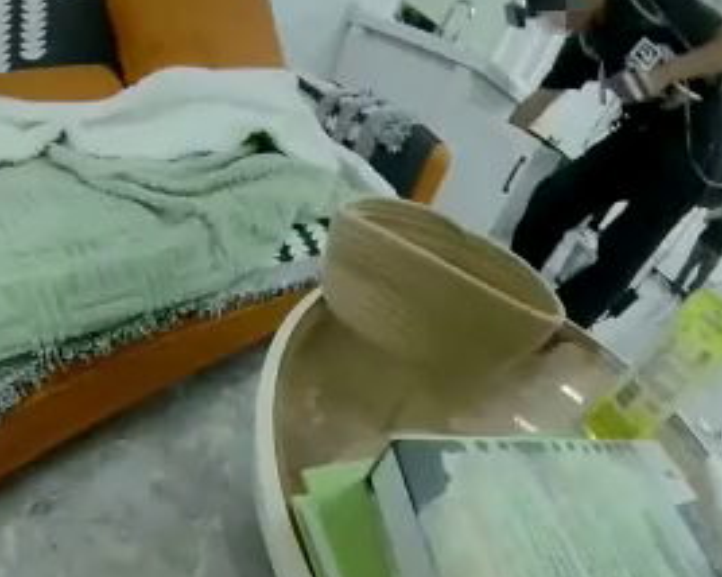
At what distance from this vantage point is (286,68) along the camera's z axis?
3.110 feet

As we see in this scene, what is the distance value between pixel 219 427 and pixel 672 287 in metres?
5.62

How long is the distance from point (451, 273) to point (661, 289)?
18.345 feet

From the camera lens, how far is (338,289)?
342 mm

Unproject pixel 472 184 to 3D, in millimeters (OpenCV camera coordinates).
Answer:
(350, -342, 1311)

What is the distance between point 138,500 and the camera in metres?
0.55

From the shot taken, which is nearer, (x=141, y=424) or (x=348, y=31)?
(x=141, y=424)

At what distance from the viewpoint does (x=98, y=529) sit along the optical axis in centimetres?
49.1

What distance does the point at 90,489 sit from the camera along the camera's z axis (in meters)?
0.54

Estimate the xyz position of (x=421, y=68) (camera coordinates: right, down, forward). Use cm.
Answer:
(18.0, -71.4, 130.1)

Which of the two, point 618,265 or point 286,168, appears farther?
point 618,265

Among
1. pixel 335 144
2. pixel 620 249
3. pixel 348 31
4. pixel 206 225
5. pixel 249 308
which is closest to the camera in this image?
pixel 206 225

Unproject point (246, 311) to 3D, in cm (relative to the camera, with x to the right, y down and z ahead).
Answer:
(-16.5, 2.9, 58.9)

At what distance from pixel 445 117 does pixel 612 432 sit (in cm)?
118.9

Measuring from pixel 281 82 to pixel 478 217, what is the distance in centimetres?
72.8

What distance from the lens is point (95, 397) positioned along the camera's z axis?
433mm

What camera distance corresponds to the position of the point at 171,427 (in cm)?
68.5

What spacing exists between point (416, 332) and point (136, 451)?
57.8 centimetres

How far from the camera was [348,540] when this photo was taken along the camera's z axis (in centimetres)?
15.0

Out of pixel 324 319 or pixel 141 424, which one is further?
pixel 141 424

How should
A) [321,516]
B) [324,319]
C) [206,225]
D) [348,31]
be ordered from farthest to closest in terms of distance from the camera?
1. [348,31]
2. [206,225]
3. [324,319]
4. [321,516]

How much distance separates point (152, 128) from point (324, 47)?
2.971 ft

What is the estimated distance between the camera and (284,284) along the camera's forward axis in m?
0.65
